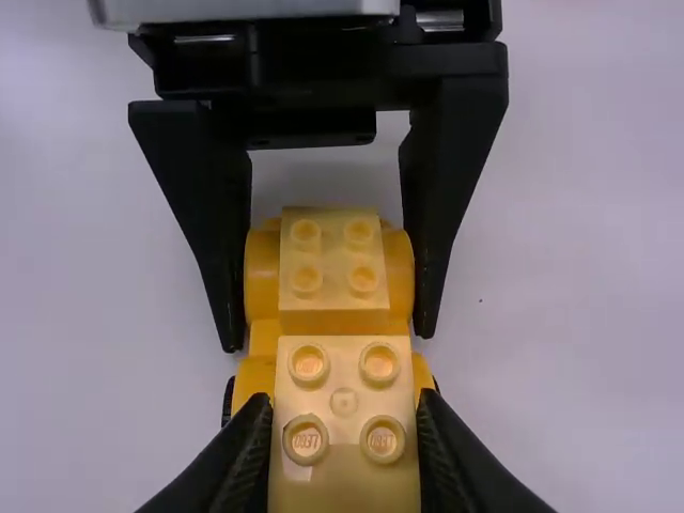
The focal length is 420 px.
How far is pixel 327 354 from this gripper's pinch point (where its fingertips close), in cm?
1.4

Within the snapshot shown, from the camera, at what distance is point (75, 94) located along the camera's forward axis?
0.220 meters

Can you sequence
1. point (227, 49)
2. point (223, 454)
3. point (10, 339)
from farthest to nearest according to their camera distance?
point (10, 339), point (227, 49), point (223, 454)

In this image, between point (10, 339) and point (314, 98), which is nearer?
point (314, 98)

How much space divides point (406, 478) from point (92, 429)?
0.340 feet

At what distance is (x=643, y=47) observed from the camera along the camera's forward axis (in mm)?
301

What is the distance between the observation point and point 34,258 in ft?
0.537

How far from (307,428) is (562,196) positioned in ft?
0.593

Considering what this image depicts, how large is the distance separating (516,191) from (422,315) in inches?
4.12

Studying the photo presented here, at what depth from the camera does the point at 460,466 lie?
0.062 m

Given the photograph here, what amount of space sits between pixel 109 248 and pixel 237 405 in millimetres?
100

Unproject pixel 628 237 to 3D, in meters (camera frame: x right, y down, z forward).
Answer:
(0.136, -0.011, 0.197)

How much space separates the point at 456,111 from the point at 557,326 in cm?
10.3

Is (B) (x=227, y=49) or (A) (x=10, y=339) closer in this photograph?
(B) (x=227, y=49)

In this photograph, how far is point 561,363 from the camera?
0.518ft

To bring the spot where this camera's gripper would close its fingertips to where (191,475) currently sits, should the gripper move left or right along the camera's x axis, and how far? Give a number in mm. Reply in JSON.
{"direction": "left", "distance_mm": 23}

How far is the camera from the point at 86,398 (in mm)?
137

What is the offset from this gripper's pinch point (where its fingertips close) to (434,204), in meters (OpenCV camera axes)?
(0.026, -0.051, 0.027)

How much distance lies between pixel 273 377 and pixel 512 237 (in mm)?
130

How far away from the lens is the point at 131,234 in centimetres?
17.4

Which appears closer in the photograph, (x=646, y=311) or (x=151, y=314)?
(x=151, y=314)

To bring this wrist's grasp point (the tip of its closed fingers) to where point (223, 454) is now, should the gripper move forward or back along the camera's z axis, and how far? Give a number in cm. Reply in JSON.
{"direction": "back", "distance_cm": 2.9}

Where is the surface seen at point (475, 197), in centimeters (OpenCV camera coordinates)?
(6.4, -3.1, 20.3)

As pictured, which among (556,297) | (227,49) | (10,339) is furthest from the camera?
(556,297)

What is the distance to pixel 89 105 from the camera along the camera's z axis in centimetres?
21.6

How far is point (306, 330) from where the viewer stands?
0.396 ft

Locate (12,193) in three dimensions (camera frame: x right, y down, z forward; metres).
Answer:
(-0.144, -0.029, 0.180)
